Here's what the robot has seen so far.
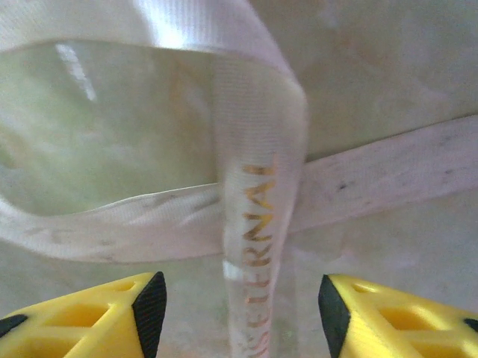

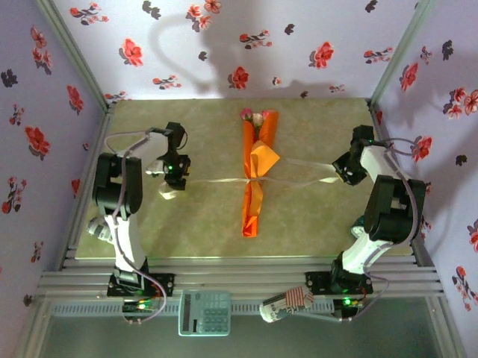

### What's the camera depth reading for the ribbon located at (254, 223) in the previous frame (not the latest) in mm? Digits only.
91

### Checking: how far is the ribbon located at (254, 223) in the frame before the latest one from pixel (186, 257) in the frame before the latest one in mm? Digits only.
34

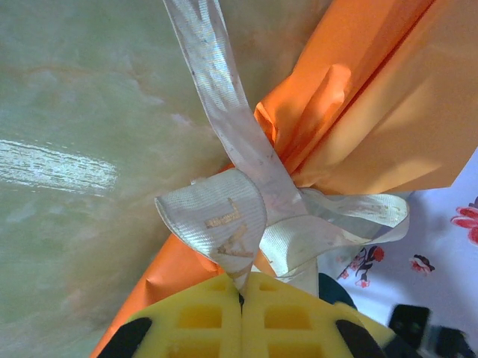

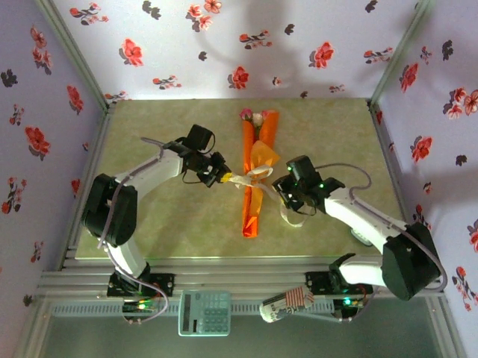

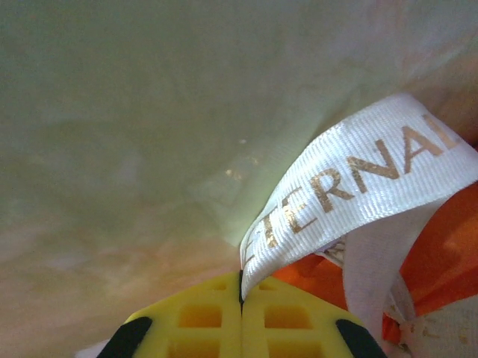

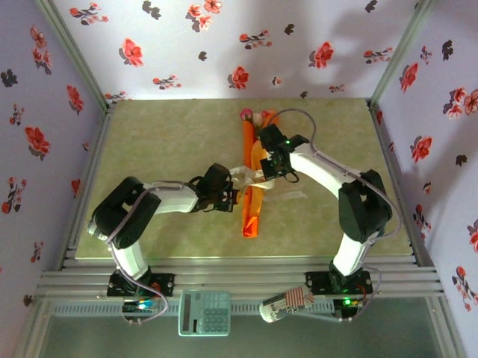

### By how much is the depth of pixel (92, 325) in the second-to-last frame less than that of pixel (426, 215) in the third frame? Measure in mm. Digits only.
529

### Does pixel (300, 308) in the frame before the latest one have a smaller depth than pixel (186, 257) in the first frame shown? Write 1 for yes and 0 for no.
1

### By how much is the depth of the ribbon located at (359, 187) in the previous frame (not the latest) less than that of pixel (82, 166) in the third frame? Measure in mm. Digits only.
83

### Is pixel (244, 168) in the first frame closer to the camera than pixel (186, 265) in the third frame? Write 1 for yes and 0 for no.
1

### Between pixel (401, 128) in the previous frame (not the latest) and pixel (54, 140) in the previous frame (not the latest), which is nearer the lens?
pixel (54, 140) in the previous frame (not the latest)

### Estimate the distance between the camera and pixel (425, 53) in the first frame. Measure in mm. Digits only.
67

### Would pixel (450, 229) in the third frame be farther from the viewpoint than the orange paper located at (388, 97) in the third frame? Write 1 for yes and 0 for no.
1

